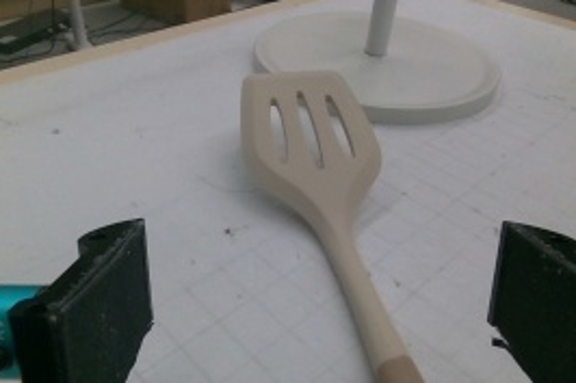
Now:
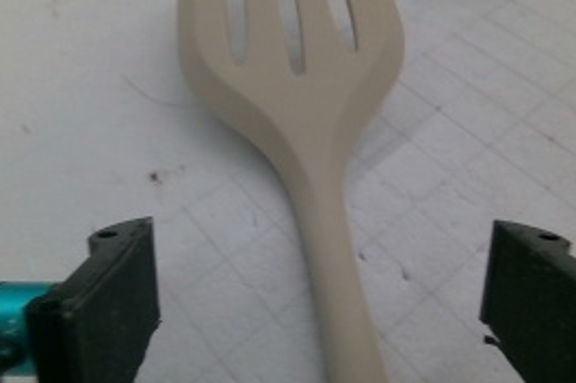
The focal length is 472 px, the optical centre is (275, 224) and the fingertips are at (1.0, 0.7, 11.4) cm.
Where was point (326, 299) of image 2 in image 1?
[351, 296]
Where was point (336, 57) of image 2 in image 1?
[342, 160]
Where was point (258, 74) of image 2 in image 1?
[296, 168]
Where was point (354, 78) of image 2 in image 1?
[354, 172]
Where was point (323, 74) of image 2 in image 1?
[335, 169]
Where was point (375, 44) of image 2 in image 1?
[364, 154]
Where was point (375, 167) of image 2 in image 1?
[370, 226]
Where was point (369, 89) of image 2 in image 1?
[363, 178]
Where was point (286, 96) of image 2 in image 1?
[314, 180]
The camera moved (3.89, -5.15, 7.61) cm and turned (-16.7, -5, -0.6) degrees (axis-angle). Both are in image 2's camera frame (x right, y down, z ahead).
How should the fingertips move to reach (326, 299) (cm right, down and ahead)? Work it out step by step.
Same point in image 1: (351, 296)
Lens distortion: small
Corrected for the turn = (351, 296) rotated by (16.7, 5, 0.6) degrees = (394, 158)
Parallax in y = 158 - 299 = -141 px
Pixels from centre = 158 - 224 = -66 px
Depth = (focal length * move down - pixels from centre * move ahead) / parallax = (472 * (-5.15) - (-66) * 7.61) / (-141) = (-2430.8 - (-502.26)) / (-141) = -1928.54 / (-141) = 13.7 cm
Right of the camera = (x - centre x) * depth / focal length = (326 - 275) * 13.7 / 472 = 1.5 cm
Down from the camera = (y - centre y) * depth / focal length = (299 - 224) * 13.7 / 472 = 2.2 cm
From the fingertips = (right, down, depth) - fingertips = (1.5, 2.2, 13.7) - (1.0, 0.7, 11.4) = (0.5, 1.5, 2.3) cm
Between the fingers? no
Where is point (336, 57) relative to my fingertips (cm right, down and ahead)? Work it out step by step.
Same point in image 1: (342, 160)
Lens distortion: small
Corrected for the turn = (342, 160) rotated by (16.7, 5, 0.6) degrees = (394, 8)
Parallax in x = 394 - 336 = 58 px
Pixels from centre = 394 - 275 = 119 px
Depth = (focal length * move right - pixels from centre * move ahead) / parallax = (472 * 3.89 - 119 * 7.61) / 58 = (1836.08 - 905.59) / 58 = 930.49 / 58 = 16.0 cm
Right of the camera = (x - centre x) * depth / focal length = (336 - 275) * 16.0 / 472 = 2.1 cm
Down from the camera = (y - centre y) * depth / focal length = (57 - 224) * 16.0 / 472 = -5.7 cm
From the fingertips = (right, down, depth) - fingertips = (2.1, -5.7, 16.0) - (1.0, 0.7, 11.4) = (1.1, -6.4, 4.6) cm
Between the fingers? no
